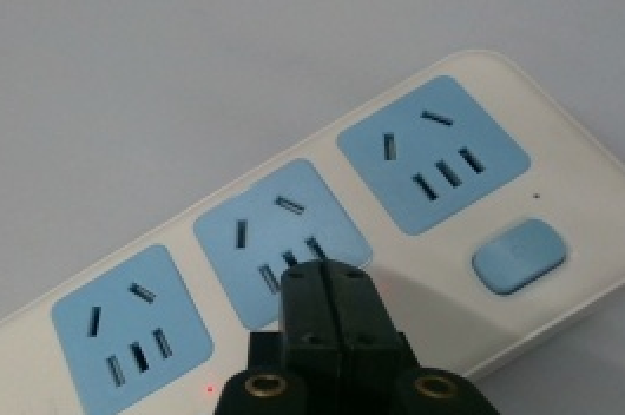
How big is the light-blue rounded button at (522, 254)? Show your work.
True size ~ 1.9 cm
Edges: (479, 279), (557, 234)
Size in pixels = sqrt((557 - 479)**2 + (279 - 234)**2) = 90 px
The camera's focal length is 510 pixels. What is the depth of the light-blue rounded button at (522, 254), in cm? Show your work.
Depth = focal length * true size / size in pixels = 510 * 1.9 / 90 = 10.8 cm
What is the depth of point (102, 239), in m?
0.168
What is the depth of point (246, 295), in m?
0.118
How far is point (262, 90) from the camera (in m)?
0.176
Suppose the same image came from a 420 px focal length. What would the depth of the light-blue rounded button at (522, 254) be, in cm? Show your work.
Depth = focal length * true size / size in pixels = 420 * 1.9 / 90 = 8.9 cm
